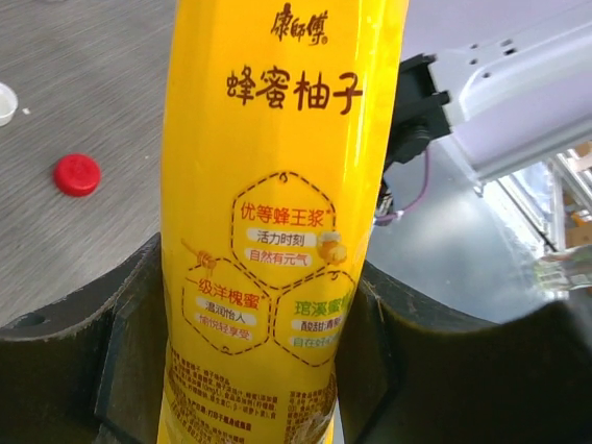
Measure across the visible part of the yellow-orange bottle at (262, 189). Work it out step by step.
Actual span: about 4.7 cm
Endpoints: (161, 179), (375, 202)
Span in pixels = sqrt((375 - 161)^2 + (202 - 179)^2) = 215 px
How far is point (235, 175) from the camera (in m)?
0.082
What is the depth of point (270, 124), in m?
0.078
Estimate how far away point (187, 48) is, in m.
0.080
